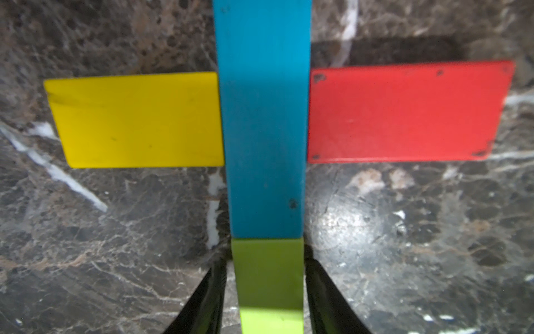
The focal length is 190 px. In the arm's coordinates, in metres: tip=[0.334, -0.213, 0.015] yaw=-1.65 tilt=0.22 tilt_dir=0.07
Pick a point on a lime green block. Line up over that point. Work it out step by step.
Lime green block: pixel (267, 260)
Spot straight below the gripper: (262, 268)
Error right in the image ~ 0.003 m
Error up in the image ~ 0.016 m
Image right, in the arm's axes = (cos(yaw), sin(yaw)) = (cos(-1.65), sin(-1.65)) = (-0.079, -0.997)
Image up, in the arm's axes = (-sin(yaw), cos(yaw)) = (0.997, -0.079)
Move = error right * image right + error up * image up = 0.003 * (-0.079, -0.997) + 0.016 * (0.997, -0.079) = (0.016, -0.004) m
Target = tip + move = (0.334, -0.213) + (0.016, -0.004) = (0.350, -0.217) m
Length of the move = sqrt(0.016**2 + (-0.004)**2) = 0.016 m
Lined up before moving (within 0.02 m)? 0.016 < 0.02, so yes
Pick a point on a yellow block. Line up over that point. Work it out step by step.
Yellow block: pixel (130, 121)
Spot straight below the gripper: (262, 268)
Error right in the image ~ -0.046 m
Error up in the image ~ 0.070 m
Image right, in the arm's axes = (cos(yaw), sin(yaw)) = (cos(-1.65), sin(-1.65)) = (-0.079, -0.997)
Image up, in the arm's axes = (-sin(yaw), cos(yaw)) = (0.997, -0.079)
Move = error right * image right + error up * image up = -0.046 * (-0.079, -0.997) + 0.070 * (0.997, -0.079) = (0.073, 0.040) m
Target = tip + move = (0.334, -0.213) + (0.073, 0.040) = (0.407, -0.173) m
Length of the move = sqrt(0.073**2 + 0.040**2) = 0.083 m
Lined up before moving (within 0.02 m)? 0.083 >= 0.02, so no
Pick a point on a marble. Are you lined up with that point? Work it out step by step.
Marble: pixel (421, 245)
Spot straight below the gripper: (262, 268)
Error right in the image ~ 0.076 m
Error up in the image ~ 0.014 m
Image right, in the arm's axes = (cos(yaw), sin(yaw)) = (cos(-1.65), sin(-1.65)) = (-0.079, -0.997)
Image up, in the arm's axes = (-sin(yaw), cos(yaw)) = (0.997, -0.079)
Move = error right * image right + error up * image up = 0.076 * (-0.079, -0.997) + 0.014 * (0.997, -0.079) = (0.008, -0.077) m
Target = tip + move = (0.334, -0.213) + (0.008, -0.077) = (0.342, -0.290) m
Length of the move = sqrt(0.008**2 + (-0.077)**2) = 0.077 m
Lined up (within 0.02 m)? 0.077 >= 0.02, so no
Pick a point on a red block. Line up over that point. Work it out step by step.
Red block: pixel (421, 112)
Spot straight below the gripper: (262, 268)
Error right in the image ~ 0.052 m
Error up in the image ~ 0.072 m
Image right, in the arm's axes = (cos(yaw), sin(yaw)) = (cos(-1.65), sin(-1.65)) = (-0.079, -0.997)
Image up, in the arm's axes = (-sin(yaw), cos(yaw)) = (0.997, -0.079)
Move = error right * image right + error up * image up = 0.052 * (-0.079, -0.997) + 0.072 * (0.997, -0.079) = (0.068, -0.058) m
Target = tip + move = (0.334, -0.213) + (0.068, -0.058) = (0.402, -0.271) m
Length of the move = sqrt(0.068**2 + (-0.058)**2) = 0.089 m
Lined up before moving (within 0.02 m)? 0.089 >= 0.02, so no
